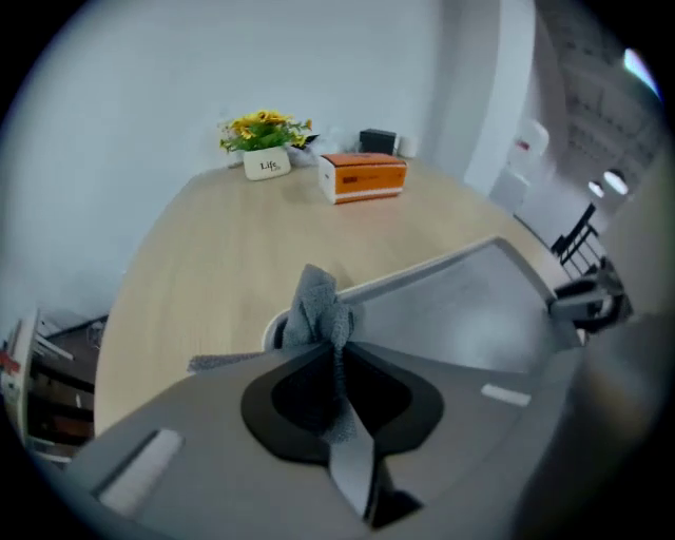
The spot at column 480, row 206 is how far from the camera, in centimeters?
35.6 cm.
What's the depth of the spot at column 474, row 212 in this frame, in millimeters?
322 mm.
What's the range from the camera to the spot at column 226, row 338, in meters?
0.123 m.
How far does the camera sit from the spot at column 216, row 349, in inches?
4.5 in.
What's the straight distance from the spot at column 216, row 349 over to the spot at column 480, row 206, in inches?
25.0 in.
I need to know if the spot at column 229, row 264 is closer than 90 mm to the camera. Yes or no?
No.
